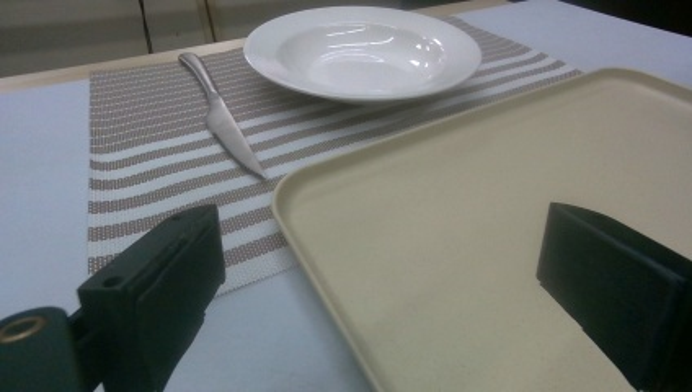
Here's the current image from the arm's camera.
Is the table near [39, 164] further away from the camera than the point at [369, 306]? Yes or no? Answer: Yes
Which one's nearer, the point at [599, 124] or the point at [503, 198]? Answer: point at [503, 198]
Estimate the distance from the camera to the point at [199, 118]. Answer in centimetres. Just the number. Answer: 29
